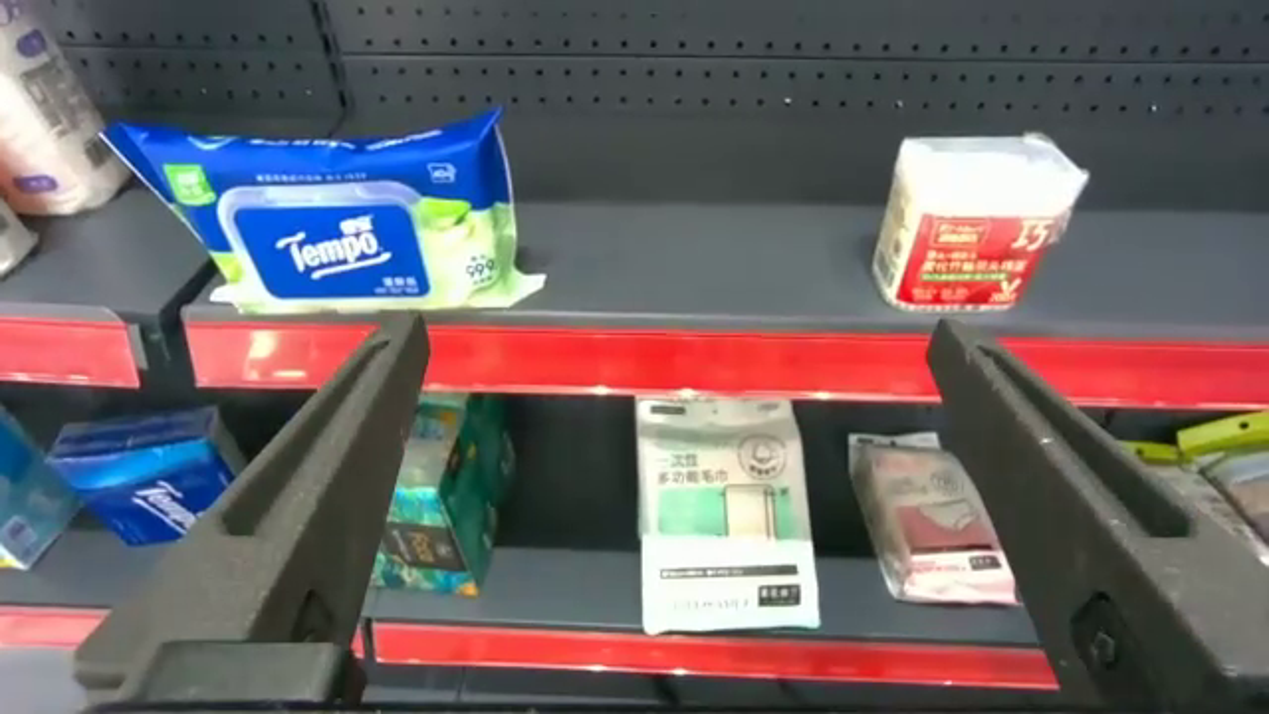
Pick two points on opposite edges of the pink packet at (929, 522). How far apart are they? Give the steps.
True size ≈ 19.9 cm
Endpoints: (901, 438), (956, 601)
Apparent size = √((956 - 901)² + (601 - 438)²) = 172 px
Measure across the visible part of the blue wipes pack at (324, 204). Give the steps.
True size ≈ 9.1 cm
Endpoints: (323, 139), (328, 307)
Apparent size = √((328 - 323)² + (307 - 139)²) = 168 px
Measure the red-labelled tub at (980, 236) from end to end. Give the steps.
True size ≈ 9.7 cm
Endpoints: (980, 137), (980, 310)
Apparent size = 310 - 137 = 173 px
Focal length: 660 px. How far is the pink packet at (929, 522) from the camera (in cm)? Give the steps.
Depth = focal length · true size / apparent size = 660 · 19.9 / 172 = 76.4 cm
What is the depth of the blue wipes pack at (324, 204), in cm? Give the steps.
Depth = focal length · true size / apparent size = 660 · 9.1 / 168 = 35.8 cm
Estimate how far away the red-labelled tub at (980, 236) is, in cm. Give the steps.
Depth = focal length · true size / apparent size = 660 · 9.7 / 173 = 37.0 cm
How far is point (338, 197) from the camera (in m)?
0.33
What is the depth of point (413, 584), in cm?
65.1
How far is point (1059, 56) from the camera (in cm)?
55.3
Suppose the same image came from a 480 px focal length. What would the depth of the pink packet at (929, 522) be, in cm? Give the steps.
Depth = focal length · true size / apparent size = 480 · 19.9 / 172 = 55.5 cm
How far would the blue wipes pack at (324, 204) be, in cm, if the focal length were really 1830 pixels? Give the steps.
Depth = focal length · true size / apparent size = 1830 · 9.1 / 168 = 99.1 cm
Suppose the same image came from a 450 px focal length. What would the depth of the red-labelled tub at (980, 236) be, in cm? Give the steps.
Depth = focal length · true size / apparent size = 450 · 9.7 / 173 = 25.2 cm
